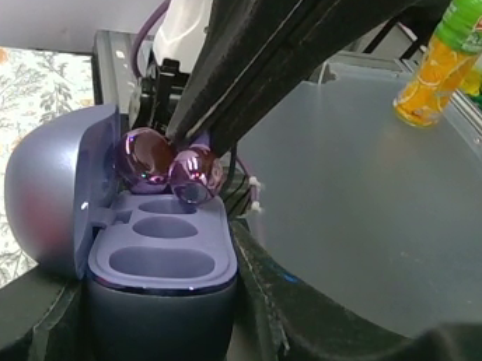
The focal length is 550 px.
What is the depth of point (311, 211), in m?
0.576
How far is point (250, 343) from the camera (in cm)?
9.1
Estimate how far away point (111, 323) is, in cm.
9.1
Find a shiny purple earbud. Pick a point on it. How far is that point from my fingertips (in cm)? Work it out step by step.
Where the fingertips would meet: pixel (166, 229), depth: about 14.9 cm
Shiny purple earbud: pixel (196, 171), depth: about 12.6 cm
Forward = object depth - fingertip depth = 12.6 - 14.9 = -2.3 cm
Right of the fingertips: about 0.7 cm
Down from the fingertips: about -1.6 cm
Distance = sqrt(forward^2 + right^2 + down^2) = sqrt((-2.3)^2 + 0.7^2 + (-1.6)^2) = 2.9 cm
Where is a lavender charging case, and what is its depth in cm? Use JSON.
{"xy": [152, 256], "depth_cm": 10.1}
